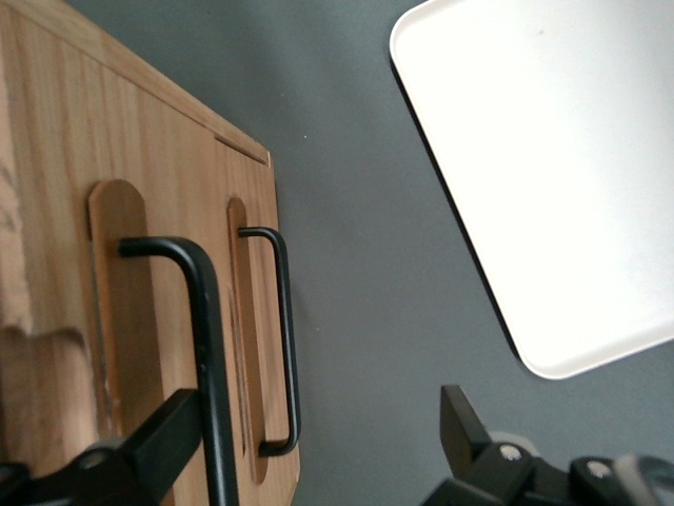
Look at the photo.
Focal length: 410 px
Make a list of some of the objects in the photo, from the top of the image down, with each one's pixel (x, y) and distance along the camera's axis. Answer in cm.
1. wooden cabinet: [79, 110], 13.5 cm
2. white tray: [548, 125], 39.2 cm

